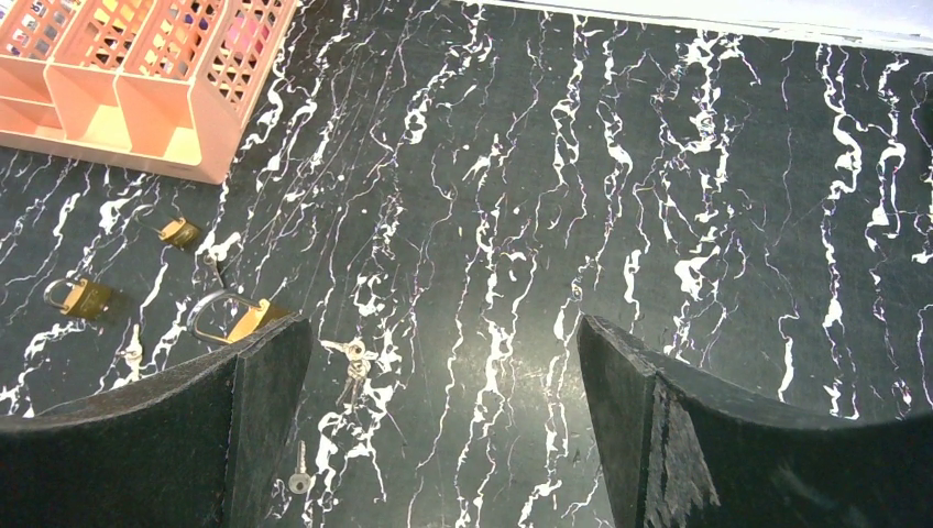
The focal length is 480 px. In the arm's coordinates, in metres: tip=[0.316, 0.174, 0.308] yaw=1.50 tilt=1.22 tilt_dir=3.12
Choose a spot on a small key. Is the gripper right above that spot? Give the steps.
Small key: at (299, 483)
Spot straight below the gripper: (494, 400)
Offset right in the picture ~ -0.172 m
Offset up in the picture ~ -0.069 m
Picture right, in the arm's axes = (cos(yaw), sin(yaw)) = (cos(1.50), sin(1.50)) = (0.071, 0.997)
Picture up, in the arm's axes = (-sin(yaw), cos(yaw)) = (-0.997, 0.071)
Move = offset right * picture right + offset up * picture up = -0.172 * (0.071, 0.997) + (-0.069) * (-0.997, 0.071) = (0.057, -0.176) m
Goal = tip + move = (0.316, 0.174) + (0.057, -0.176) = (0.373, -0.002) m
Distance to move = sqrt(0.057**2 + (-0.176)**2) = 0.185 m
Lined up (within 0.02 m)? 0.185 >= 0.02, so no
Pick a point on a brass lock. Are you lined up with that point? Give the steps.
Brass lock: at (179, 231)
Spot straight below the gripper: (494, 400)
Offset right in the picture ~ -0.310 m
Offset up in the picture ~ 0.165 m
Picture right, in the arm's axes = (cos(yaw), sin(yaw)) = (cos(1.50), sin(1.50)) = (0.071, 0.997)
Picture up, in the arm's axes = (-sin(yaw), cos(yaw)) = (-0.997, 0.071)
Move = offset right * picture right + offset up * picture up = -0.310 * (0.071, 0.997) + 0.165 * (-0.997, 0.071) = (-0.187, -0.297) m
Goal = tip + move = (0.316, 0.174) + (-0.187, -0.297) = (0.129, -0.123) m
Distance to move = sqrt((-0.187)**2 + (-0.297)**2) = 0.351 m
Lined up (within 0.02 m)? 0.351 >= 0.02, so no
